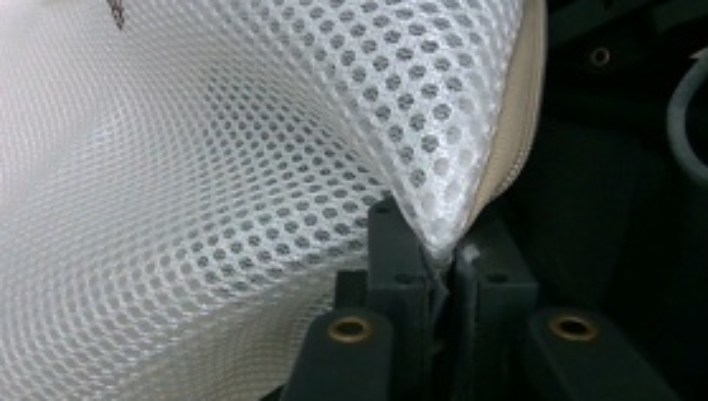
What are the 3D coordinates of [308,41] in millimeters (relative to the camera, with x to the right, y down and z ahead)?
(-8, -29, 102)

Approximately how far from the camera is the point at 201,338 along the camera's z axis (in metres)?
0.132

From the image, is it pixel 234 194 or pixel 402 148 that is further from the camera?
pixel 234 194

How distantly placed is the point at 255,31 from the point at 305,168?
0.105 feet

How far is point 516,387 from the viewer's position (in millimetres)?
75

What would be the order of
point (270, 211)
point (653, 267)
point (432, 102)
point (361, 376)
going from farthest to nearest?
point (653, 267), point (270, 211), point (432, 102), point (361, 376)

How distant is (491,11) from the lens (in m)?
0.095

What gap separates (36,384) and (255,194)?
0.094m

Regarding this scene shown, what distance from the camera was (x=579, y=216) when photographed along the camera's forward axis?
213mm

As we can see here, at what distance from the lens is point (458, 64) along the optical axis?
0.091 metres

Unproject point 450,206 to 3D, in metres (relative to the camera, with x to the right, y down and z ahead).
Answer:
(0.016, 0.001, 0.090)

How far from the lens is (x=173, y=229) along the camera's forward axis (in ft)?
0.485

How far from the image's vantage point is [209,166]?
0.516ft

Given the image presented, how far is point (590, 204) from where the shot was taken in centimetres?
21.4

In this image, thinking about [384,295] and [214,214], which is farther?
[214,214]

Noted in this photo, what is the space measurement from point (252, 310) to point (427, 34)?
7.0 centimetres

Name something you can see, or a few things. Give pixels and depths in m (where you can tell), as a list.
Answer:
- mesh bag (161,151)
- black garment (686,265): 0.203 m
